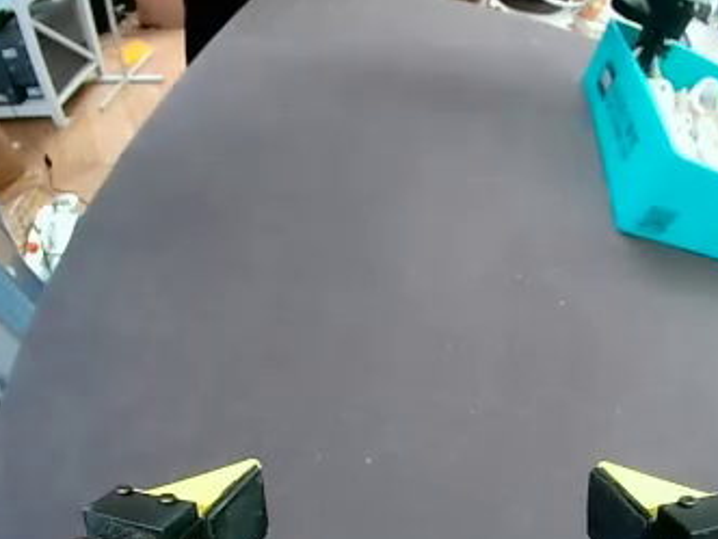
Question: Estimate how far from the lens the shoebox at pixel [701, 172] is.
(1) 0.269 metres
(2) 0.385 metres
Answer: 2

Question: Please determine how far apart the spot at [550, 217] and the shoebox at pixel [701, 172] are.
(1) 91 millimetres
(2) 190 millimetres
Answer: 2

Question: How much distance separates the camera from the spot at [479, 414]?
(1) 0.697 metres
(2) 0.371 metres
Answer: 2

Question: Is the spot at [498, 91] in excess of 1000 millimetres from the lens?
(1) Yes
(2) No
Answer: 2

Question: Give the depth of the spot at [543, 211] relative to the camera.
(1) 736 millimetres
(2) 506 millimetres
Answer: 2

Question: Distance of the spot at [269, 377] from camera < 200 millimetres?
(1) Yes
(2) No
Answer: 2

